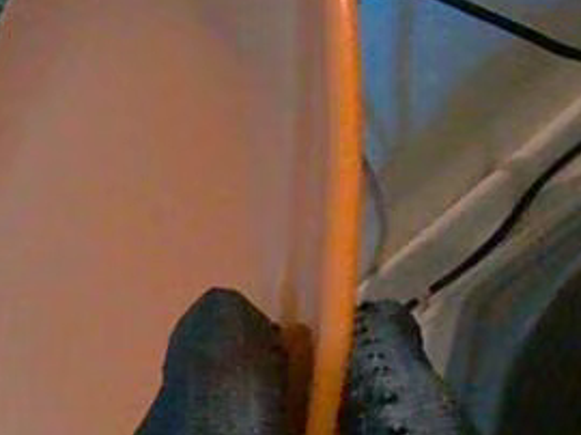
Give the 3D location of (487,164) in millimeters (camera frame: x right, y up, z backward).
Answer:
(128, 34, -571)

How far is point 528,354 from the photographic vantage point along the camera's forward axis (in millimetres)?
426

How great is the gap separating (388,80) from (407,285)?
14.1cm

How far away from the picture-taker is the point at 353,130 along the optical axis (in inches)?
3.23

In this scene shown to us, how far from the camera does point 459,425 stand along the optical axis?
72 millimetres

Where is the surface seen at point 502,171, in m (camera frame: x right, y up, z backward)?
(0.136, 0.029, -0.564)

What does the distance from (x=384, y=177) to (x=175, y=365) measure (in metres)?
0.525

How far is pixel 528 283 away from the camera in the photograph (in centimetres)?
47.6

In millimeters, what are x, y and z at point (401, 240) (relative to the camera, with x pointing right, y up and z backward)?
(77, -16, -607)

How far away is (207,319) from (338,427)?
16mm

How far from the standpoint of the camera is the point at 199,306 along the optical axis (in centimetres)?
8.4

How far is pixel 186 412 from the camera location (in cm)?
6.9

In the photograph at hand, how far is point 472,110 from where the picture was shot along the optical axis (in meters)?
0.561

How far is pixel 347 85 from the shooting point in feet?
0.267

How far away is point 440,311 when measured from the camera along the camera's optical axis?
552mm

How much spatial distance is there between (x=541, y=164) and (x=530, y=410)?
0.656 feet

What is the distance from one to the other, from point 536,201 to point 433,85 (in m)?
0.098
